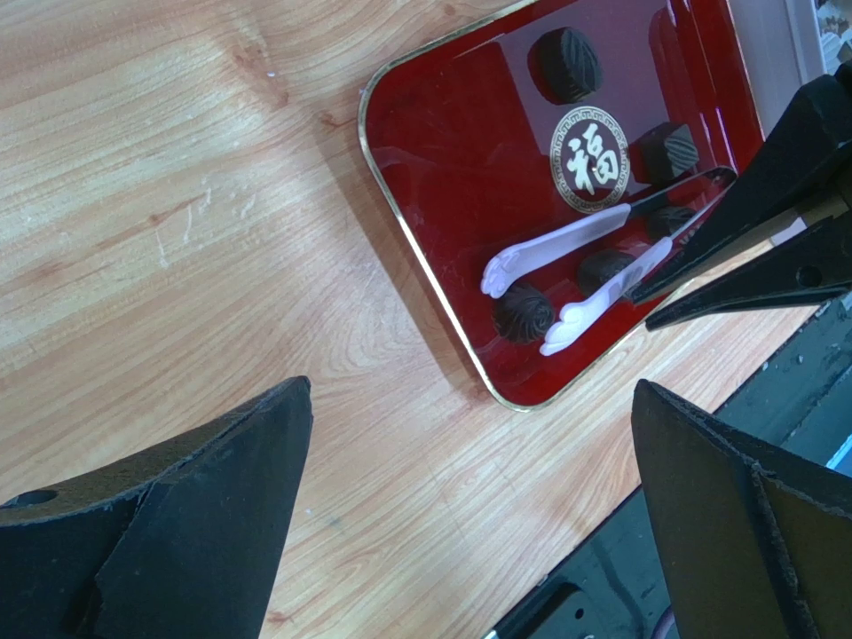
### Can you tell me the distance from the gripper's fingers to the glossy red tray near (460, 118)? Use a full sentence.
Right now, the glossy red tray is 0.16 meters from the gripper tips.

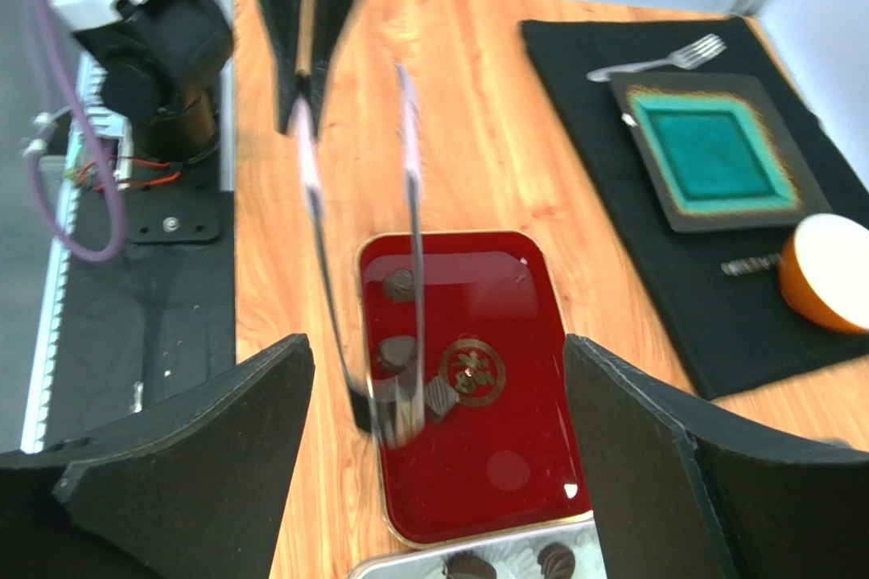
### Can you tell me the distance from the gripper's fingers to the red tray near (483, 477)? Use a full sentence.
Right now, the red tray is 0.26 meters from the gripper tips.

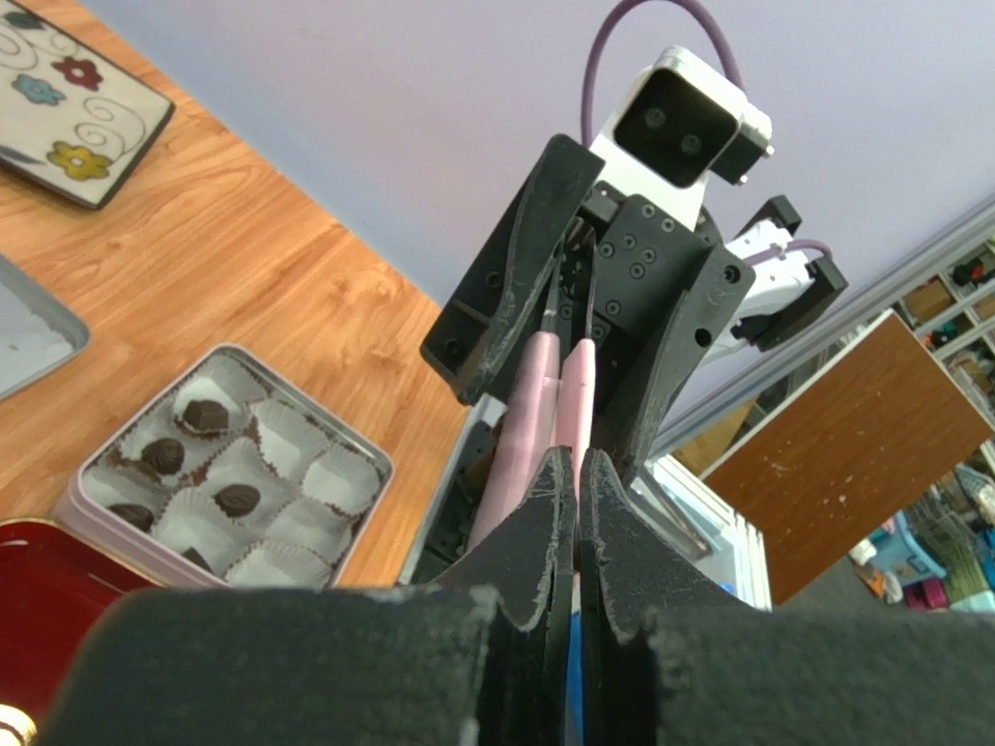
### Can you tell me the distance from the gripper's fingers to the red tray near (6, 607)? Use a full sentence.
Right now, the red tray is 0.44 meters from the gripper tips.

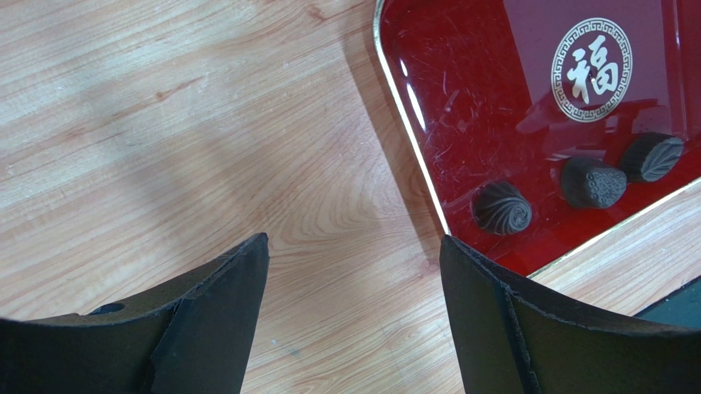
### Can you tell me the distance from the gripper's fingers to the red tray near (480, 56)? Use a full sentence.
Right now, the red tray is 0.12 meters from the gripper tips.

